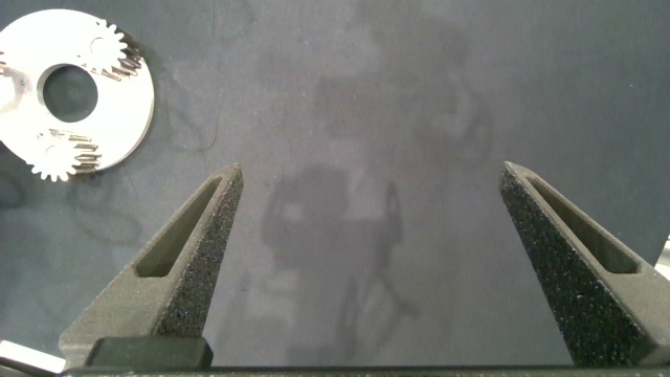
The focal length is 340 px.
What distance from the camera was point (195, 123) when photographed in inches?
12.05

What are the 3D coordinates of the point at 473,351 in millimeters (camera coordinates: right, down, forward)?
(134, 163, 339)

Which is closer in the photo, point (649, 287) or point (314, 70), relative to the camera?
point (649, 287)

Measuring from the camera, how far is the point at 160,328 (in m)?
0.068

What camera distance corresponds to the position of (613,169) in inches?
13.12

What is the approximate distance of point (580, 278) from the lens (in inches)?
3.23

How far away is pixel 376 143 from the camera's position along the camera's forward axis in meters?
0.318

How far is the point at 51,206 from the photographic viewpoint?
0.303m

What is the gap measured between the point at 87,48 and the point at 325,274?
28.2 cm

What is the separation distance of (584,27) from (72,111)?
47.8 centimetres

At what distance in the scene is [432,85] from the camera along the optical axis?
0.317m

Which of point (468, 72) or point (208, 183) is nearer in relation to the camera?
point (208, 183)

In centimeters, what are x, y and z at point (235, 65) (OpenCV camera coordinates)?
(-9.4, -11.1, 30.5)

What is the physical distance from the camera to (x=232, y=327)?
0.322 meters

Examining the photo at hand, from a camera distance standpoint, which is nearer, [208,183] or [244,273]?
[208,183]

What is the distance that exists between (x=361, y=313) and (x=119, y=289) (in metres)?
0.282

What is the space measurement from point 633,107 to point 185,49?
0.428 m

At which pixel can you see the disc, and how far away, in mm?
(132, 100), 296 mm
